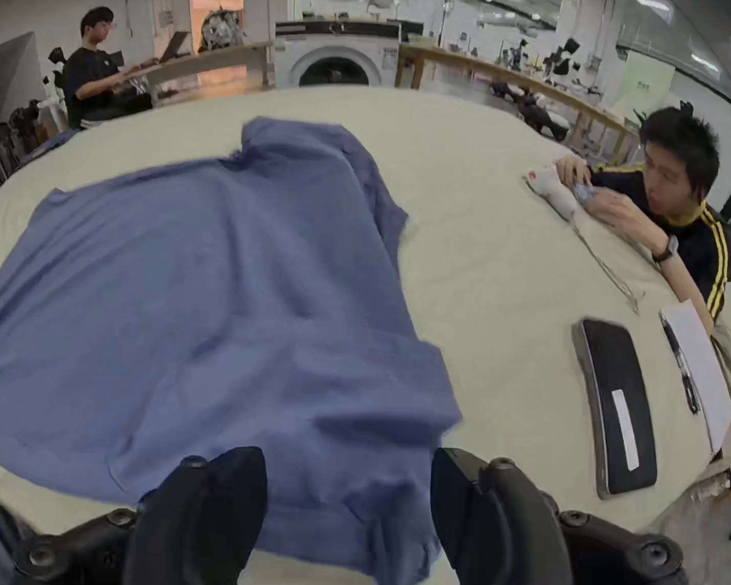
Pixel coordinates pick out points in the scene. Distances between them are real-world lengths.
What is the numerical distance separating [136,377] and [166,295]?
0.080 meters

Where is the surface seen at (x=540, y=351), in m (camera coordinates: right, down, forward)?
(0.145, 0.045, 0.209)

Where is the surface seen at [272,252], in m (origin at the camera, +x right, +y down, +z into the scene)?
(-0.086, -0.038, 0.259)

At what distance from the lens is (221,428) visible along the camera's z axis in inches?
5.92

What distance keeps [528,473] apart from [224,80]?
90.61 inches

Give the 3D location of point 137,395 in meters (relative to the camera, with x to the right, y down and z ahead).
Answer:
(-0.164, 0.070, 0.156)

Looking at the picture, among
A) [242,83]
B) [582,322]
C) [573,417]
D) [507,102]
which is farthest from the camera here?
[507,102]

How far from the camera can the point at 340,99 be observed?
67.5 cm

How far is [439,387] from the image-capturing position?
17.3cm

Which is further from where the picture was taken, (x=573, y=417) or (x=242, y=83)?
(x=242, y=83)

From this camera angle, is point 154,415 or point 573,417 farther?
point 573,417

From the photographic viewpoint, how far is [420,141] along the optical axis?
0.484 meters

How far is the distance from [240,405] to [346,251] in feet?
0.512

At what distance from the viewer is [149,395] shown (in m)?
0.158

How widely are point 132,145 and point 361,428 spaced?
29.82 inches

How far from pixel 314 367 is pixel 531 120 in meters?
4.381

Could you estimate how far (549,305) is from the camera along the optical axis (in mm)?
244

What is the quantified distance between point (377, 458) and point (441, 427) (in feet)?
0.134

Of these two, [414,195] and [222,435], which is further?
[414,195]

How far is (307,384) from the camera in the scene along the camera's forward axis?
0.169 m

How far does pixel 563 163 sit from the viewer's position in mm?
456

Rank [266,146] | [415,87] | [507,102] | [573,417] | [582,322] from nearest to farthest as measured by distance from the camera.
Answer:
[573,417] < [582,322] < [266,146] < [415,87] < [507,102]

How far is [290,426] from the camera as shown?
15.1 cm
